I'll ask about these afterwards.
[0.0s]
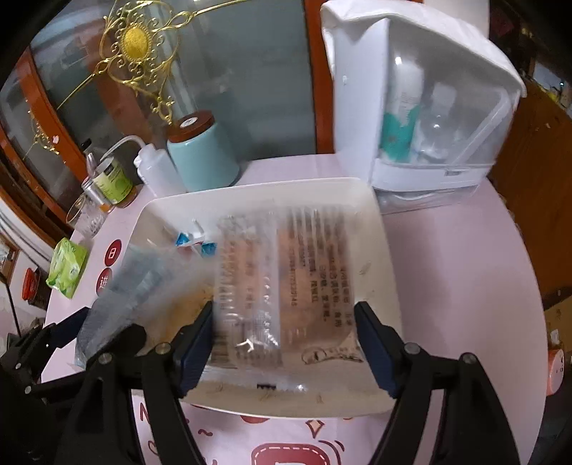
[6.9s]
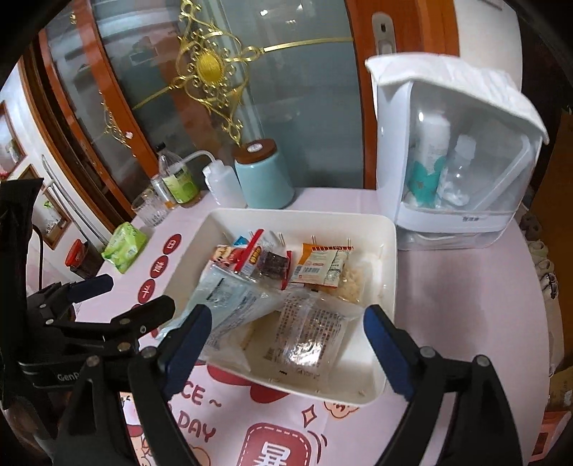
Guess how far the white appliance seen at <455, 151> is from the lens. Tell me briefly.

Roughly 7.9 inches.

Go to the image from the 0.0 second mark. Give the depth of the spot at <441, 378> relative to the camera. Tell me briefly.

2.2 inches.

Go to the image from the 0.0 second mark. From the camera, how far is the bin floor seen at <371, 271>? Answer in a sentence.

It's 9.1 inches away.

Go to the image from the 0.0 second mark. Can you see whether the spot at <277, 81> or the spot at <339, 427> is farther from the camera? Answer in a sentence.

The spot at <277, 81> is more distant.

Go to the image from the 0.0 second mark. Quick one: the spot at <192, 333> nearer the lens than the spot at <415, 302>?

Yes.

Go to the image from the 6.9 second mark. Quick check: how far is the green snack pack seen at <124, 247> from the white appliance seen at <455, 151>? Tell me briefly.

roughly 28.8 inches

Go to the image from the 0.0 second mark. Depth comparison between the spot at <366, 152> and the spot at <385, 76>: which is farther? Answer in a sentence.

The more distant is the spot at <366, 152>.

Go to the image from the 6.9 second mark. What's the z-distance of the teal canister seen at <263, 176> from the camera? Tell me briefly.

15.9 inches, roughly.

